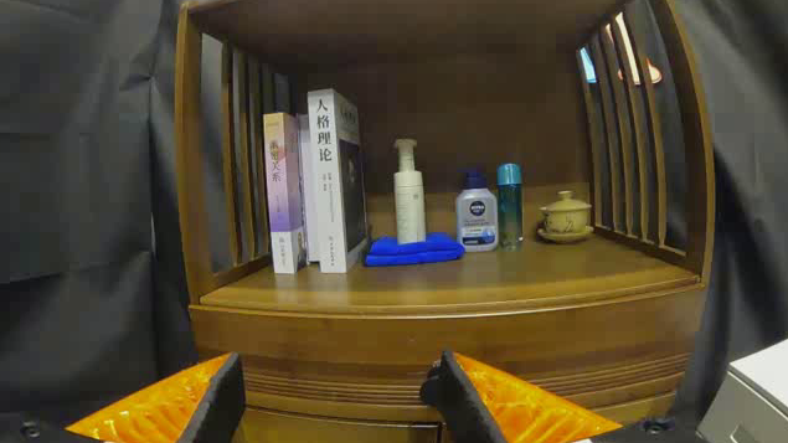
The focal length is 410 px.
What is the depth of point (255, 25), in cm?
48.5
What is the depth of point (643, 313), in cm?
29.5
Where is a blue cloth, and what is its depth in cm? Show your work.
Pixel: (439, 248)
Opposite edges: (368, 253), (462, 246)
Size in the image = √((462 - 368)² + (253 - 246)²) = 94 px
Physical size ≈ 12.8 cm
Depth = focal length · physical size / size in the image = 410 · 12.8 / 94 = 55.8 cm
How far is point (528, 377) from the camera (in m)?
0.324
